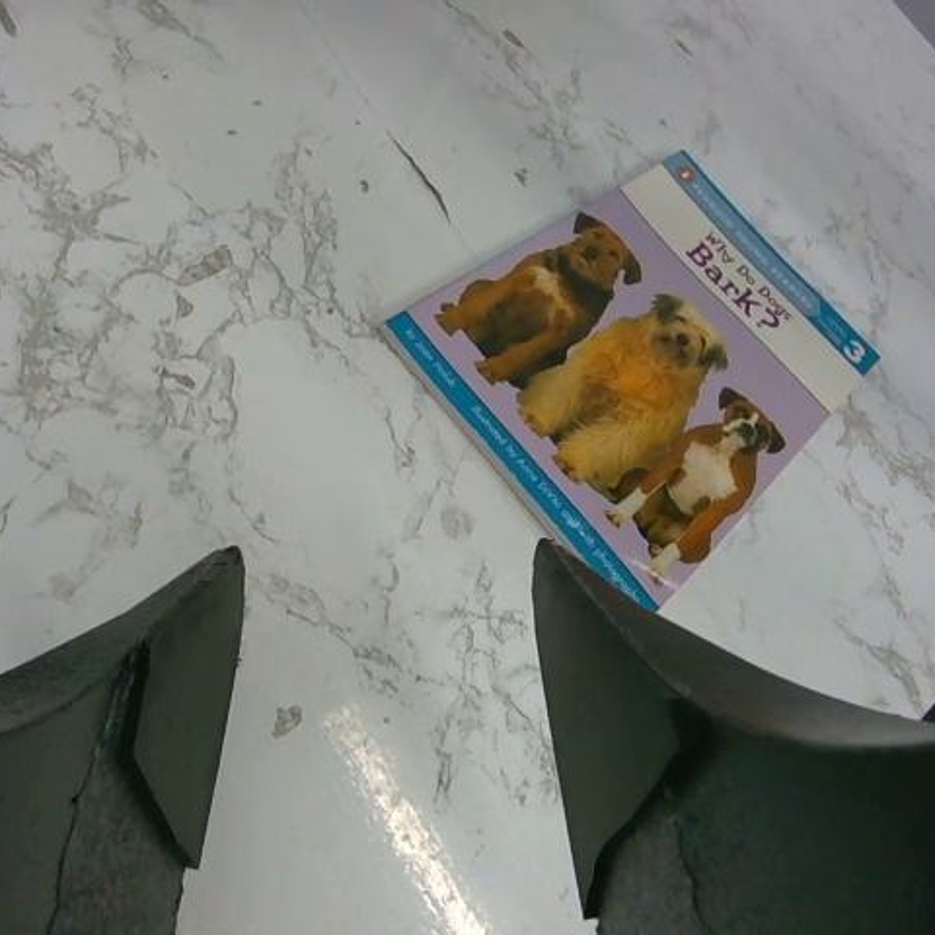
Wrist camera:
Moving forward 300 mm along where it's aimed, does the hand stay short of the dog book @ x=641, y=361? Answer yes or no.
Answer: no
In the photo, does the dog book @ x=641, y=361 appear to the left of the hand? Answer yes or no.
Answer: no
